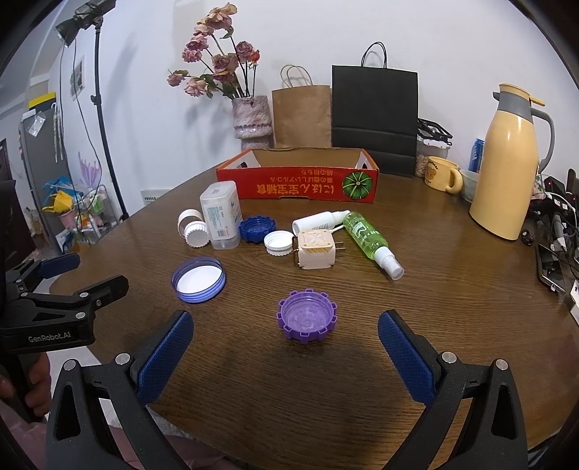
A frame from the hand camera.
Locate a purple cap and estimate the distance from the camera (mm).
x=307, y=319, 189 millimeters
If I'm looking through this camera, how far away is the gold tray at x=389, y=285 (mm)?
not visible
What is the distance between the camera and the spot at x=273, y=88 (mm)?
637 millimeters
